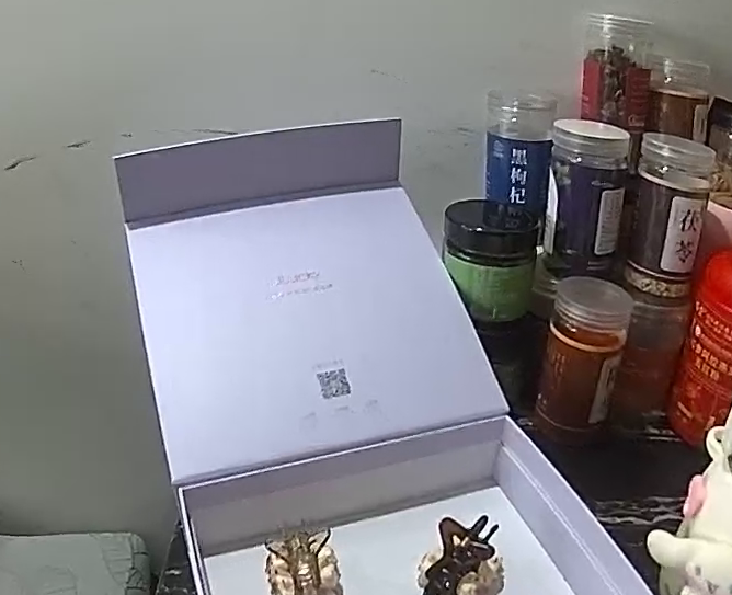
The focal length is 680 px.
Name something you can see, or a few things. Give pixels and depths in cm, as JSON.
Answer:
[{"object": "dark brown clip", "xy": [459, 571], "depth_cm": 35.9}, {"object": "gold hair clip", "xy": [304, 576], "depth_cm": 36.0}, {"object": "open lavender box", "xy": [594, 553], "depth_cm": 35.4}]

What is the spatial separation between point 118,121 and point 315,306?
0.914ft

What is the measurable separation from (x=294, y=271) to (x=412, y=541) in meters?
0.205

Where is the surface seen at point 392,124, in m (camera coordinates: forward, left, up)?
(0.532, -0.023, 0.140)

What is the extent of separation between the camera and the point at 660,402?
53.0cm

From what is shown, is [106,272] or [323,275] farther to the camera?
[106,272]

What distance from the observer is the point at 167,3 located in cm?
53.3

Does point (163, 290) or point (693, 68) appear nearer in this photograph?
point (163, 290)

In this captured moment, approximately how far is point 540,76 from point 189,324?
1.202 ft

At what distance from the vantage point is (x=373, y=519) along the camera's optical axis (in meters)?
0.426

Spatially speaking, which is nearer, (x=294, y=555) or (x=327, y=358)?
(x=294, y=555)

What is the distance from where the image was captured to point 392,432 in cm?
41.7

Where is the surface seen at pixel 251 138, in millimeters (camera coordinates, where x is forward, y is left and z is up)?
(497, 83, 122)

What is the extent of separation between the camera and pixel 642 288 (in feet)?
1.664

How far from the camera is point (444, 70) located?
0.562 metres

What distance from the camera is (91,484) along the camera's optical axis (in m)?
0.767

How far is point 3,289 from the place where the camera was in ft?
2.131

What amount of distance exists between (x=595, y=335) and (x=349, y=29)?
31.8 cm
